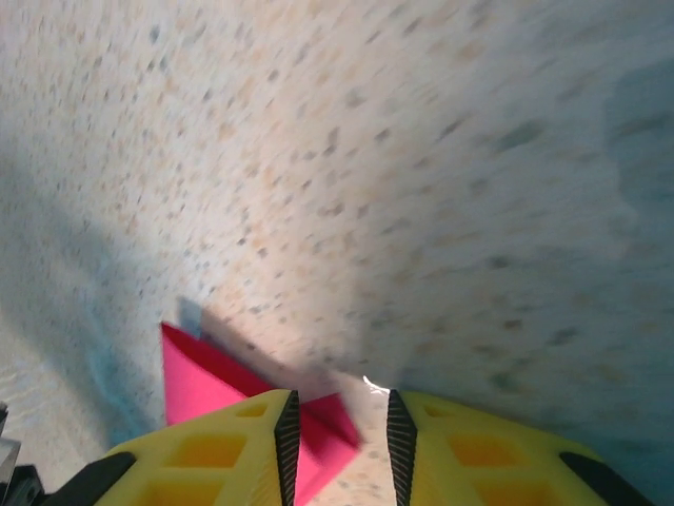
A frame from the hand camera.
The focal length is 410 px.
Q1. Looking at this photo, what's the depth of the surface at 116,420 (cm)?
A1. 21.0 cm

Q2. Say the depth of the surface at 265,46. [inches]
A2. 3.7 in

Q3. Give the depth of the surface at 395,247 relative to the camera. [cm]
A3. 8.5 cm

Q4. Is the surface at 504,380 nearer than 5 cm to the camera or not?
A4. No

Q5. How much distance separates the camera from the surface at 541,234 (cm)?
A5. 6.7 cm

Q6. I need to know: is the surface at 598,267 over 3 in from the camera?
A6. No

